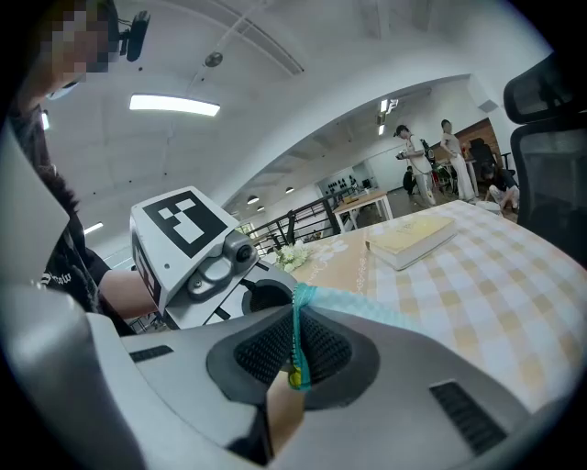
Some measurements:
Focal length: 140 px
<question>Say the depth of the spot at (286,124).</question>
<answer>That's 237.9 cm.</answer>
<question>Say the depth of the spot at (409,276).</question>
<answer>That's 23.6 cm.</answer>
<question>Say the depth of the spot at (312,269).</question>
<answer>That's 49.3 cm.</answer>
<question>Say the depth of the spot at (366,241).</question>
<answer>That's 41.0 cm.</answer>
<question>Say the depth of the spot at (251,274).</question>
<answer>That's 13.3 cm.</answer>
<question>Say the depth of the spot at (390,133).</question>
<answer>That's 390.8 cm.</answer>
